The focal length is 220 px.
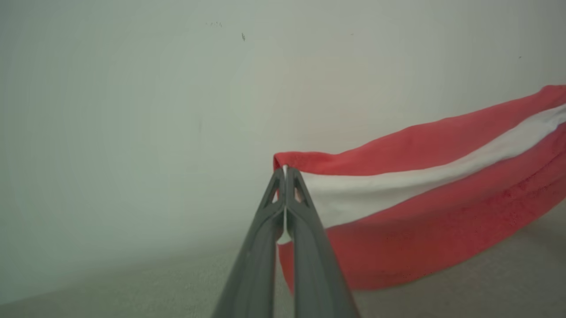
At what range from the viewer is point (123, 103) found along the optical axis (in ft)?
1.097

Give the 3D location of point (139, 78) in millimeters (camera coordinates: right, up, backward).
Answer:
(-226, 140, -326)

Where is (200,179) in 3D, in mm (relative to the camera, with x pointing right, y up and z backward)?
(-159, -20, -408)

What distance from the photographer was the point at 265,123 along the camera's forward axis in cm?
39.7

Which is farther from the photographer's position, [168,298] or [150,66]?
[150,66]

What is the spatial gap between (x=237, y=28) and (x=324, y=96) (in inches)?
7.26

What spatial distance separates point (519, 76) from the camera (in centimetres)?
47.4

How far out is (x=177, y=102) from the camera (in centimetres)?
35.1

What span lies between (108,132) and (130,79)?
9.7cm

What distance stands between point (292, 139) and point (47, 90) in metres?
0.399

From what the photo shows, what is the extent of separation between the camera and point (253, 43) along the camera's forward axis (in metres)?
0.341

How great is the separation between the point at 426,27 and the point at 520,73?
30.7cm

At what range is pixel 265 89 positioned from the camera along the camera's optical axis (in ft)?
1.226

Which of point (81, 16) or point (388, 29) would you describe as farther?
point (388, 29)

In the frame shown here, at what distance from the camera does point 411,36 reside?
38.7 centimetres

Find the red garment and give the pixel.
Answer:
[442,239]

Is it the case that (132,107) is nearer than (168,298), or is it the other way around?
(168,298)

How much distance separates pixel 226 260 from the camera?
257mm
